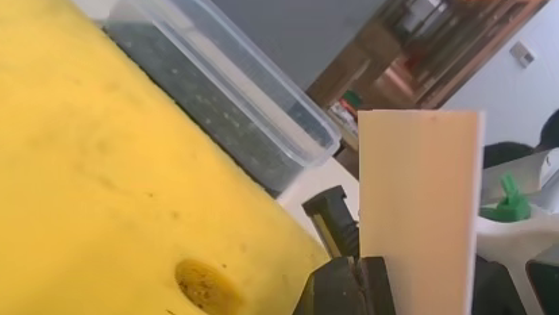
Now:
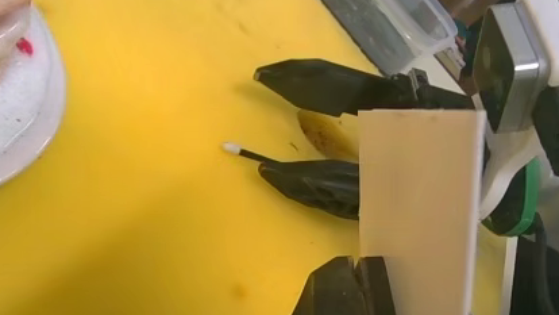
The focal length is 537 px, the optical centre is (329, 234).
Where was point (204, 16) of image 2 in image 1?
[61, 183]
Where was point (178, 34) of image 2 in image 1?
[29, 215]
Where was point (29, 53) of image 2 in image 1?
out of view
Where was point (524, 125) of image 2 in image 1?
hidden
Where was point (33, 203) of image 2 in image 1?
out of view
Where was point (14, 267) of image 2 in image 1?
out of view
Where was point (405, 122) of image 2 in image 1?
on the gripper
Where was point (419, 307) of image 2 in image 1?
on the gripper
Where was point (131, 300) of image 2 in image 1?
out of view
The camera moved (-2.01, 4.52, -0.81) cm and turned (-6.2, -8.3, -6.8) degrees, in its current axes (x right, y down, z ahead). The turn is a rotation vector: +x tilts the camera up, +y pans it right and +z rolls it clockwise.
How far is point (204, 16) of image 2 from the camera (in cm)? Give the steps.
In image 1: (61, 183)
Lens distortion: small
Without the rotation = (61, 183) rotated by (6.2, 8.3, 6.8) degrees = (159, 102)
Parallax in y = 102 - 16 = 86 px
Pixels from centre = 102 - 234 = -132 px
Depth = (focal length · move down - pixels from centre · move ahead) / parallax = (537 · 4.52 - (-132) · (-0.81)) / 86 = (2427.24 - 106.92) / 86 = 2320.32 / 86 = 27.0 cm
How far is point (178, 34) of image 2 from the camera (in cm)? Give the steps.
In image 1: (29, 215)
Lens distortion: small
Without the rotation = (29, 215) rotated by (6.2, 8.3, 6.8) degrees = (128, 130)
Parallax in y = 130 - 34 = 96 px
Pixels from centre = 130 - 234 = -104 px
Depth = (focal length · move down - pixels from centre · move ahead) / parallax = (537 · 4.52 - (-104) · (-0.81)) / 96 = (2427.24 - 84.24) / 96 = 2343 / 96 = 24.4 cm
